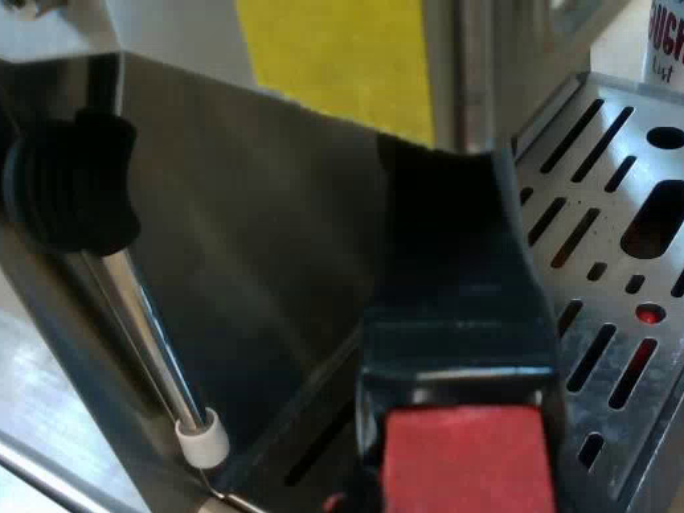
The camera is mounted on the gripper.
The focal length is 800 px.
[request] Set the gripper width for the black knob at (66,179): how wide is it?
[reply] 2.5 cm.
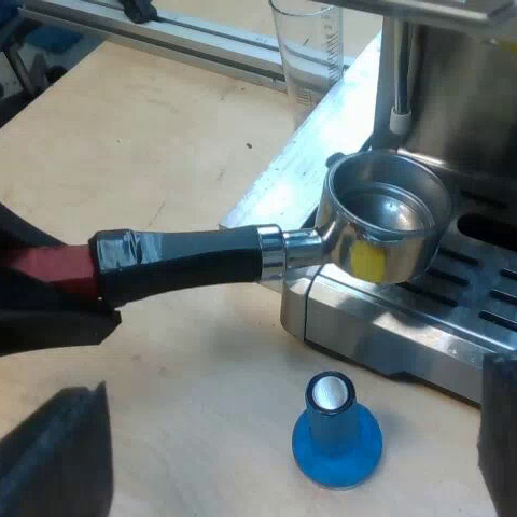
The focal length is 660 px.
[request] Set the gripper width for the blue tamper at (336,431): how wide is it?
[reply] 4.9 cm.
